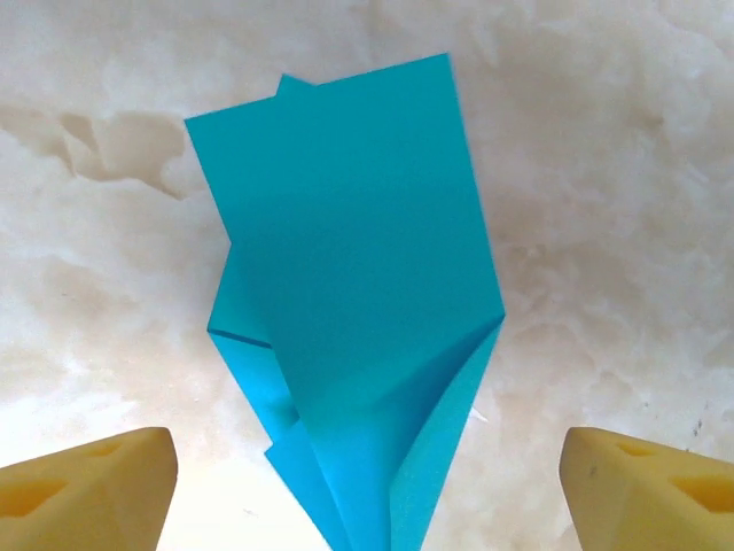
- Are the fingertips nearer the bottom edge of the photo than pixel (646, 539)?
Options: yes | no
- no
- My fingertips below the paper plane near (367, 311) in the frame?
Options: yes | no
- yes
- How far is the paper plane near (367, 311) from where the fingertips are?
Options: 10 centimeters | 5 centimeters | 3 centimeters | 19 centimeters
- 5 centimeters
